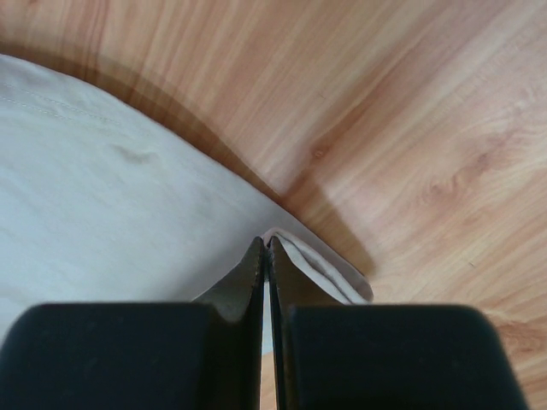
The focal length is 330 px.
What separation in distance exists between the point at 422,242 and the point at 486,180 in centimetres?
4.2

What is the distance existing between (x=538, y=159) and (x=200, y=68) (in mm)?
153

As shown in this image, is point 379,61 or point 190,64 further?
point 190,64

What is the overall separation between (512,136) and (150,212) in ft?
0.646

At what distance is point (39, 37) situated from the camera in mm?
176

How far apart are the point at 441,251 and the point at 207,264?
0.466 ft

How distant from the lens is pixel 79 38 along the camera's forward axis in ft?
0.556

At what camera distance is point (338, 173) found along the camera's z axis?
0.164m

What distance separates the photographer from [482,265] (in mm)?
164

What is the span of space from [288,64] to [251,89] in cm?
2.1

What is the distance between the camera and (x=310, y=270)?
0.601 ft

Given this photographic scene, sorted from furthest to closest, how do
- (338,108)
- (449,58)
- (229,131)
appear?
(229,131) → (338,108) → (449,58)

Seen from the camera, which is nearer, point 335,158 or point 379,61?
point 379,61

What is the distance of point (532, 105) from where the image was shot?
4.95 inches

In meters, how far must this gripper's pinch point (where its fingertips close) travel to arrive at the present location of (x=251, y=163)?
0.050

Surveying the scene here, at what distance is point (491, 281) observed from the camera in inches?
6.55

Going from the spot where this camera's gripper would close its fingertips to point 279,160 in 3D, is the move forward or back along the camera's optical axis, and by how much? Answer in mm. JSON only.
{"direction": "forward", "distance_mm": 21}

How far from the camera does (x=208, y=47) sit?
6.00 inches

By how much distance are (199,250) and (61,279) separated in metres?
0.154

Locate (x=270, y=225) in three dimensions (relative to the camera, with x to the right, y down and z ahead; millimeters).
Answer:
(0, 13, 191)

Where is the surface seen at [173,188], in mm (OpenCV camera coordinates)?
(-57, -9, 199)

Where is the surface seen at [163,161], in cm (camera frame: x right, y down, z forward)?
(-6.1, -2.4, 19.0)

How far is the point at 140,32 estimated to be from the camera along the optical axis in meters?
0.158

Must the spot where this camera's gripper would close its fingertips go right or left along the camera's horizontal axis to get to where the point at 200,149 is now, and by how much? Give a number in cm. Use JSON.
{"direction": "left", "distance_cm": 3.7}

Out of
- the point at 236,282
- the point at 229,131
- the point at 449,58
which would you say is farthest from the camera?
the point at 229,131

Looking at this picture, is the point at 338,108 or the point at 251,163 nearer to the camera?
the point at 338,108

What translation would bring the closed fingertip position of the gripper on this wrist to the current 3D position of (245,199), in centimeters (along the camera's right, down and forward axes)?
(-1.2, -2.3, 3.7)
